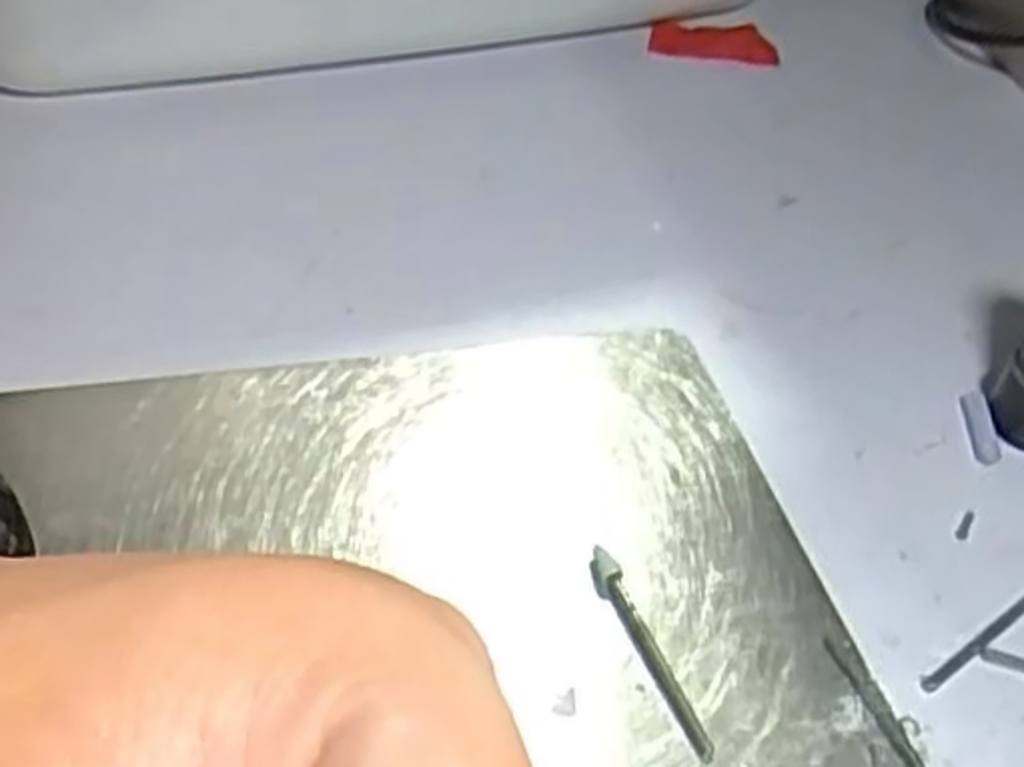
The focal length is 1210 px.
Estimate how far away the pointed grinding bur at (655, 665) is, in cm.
22.9
